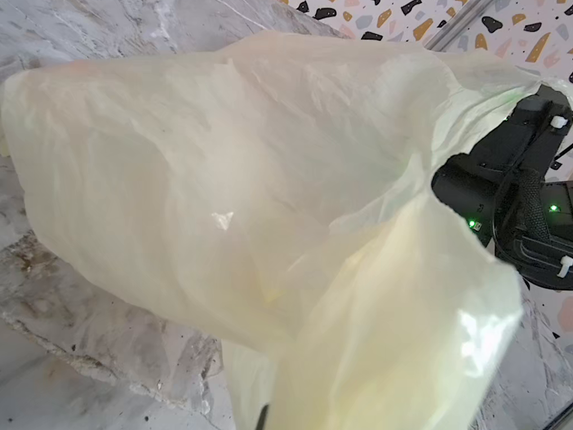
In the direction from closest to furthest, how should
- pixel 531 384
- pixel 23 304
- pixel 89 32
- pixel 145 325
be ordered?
pixel 23 304 → pixel 145 325 → pixel 89 32 → pixel 531 384

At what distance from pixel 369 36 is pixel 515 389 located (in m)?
0.68

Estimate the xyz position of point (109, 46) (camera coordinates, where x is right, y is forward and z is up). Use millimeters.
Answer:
(-174, 365, 154)

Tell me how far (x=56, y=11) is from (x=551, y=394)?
0.79 metres

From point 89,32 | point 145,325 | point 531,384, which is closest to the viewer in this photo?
point 145,325

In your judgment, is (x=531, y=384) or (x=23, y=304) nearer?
(x=23, y=304)

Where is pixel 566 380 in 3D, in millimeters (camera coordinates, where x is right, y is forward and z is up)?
(462, 640, -255)

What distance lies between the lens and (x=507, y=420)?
482mm

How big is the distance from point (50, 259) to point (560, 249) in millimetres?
358

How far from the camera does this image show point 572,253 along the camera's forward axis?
28.1cm

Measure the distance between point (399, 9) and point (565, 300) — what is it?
0.63 meters

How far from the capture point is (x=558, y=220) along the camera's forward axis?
28.1 centimetres

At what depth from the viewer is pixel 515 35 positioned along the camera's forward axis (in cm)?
80.0

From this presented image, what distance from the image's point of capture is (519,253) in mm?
284

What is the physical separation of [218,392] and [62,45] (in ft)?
1.01

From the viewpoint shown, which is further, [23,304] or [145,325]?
[145,325]

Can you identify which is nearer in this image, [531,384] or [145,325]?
[145,325]

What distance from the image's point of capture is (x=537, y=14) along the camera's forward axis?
770 mm

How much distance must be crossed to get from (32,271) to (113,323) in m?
0.06

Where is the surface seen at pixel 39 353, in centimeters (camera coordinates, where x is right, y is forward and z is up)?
(-14.6, 22.2, -7.6)

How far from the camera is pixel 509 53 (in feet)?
2.65

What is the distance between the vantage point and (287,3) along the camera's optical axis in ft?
2.30

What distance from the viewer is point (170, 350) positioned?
269 millimetres
